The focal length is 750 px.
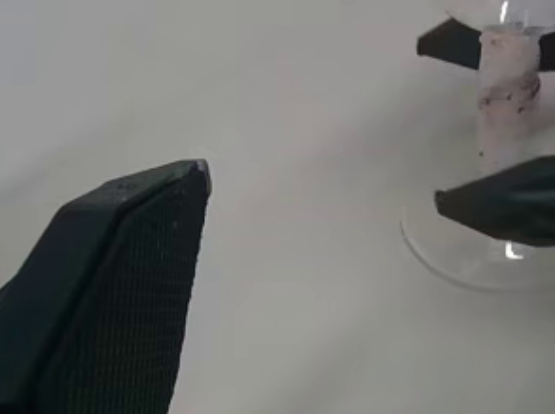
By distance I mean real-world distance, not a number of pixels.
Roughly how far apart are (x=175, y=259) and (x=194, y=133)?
22.0 cm

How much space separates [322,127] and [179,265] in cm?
21.1

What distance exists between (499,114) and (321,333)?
8.5 centimetres

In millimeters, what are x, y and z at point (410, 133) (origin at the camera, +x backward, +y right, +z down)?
(-290, 52, -29)

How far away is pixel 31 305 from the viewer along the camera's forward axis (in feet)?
0.228

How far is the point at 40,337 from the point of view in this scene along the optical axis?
6.6 centimetres

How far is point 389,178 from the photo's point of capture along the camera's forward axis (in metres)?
0.275

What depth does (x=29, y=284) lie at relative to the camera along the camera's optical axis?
0.072 meters

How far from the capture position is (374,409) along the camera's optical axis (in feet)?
0.703

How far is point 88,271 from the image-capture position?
0.236ft

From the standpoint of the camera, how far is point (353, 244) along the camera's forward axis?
0.257 meters

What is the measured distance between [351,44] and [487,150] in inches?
4.91

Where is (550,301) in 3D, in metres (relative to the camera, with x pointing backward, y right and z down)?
(-0.228, 0.085, 0.030)

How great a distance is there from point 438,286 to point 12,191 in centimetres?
16.3

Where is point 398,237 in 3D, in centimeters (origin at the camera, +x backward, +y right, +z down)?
(-25.6, 4.1, 1.0)

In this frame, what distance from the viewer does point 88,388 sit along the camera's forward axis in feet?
0.231

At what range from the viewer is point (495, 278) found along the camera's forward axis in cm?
23.7
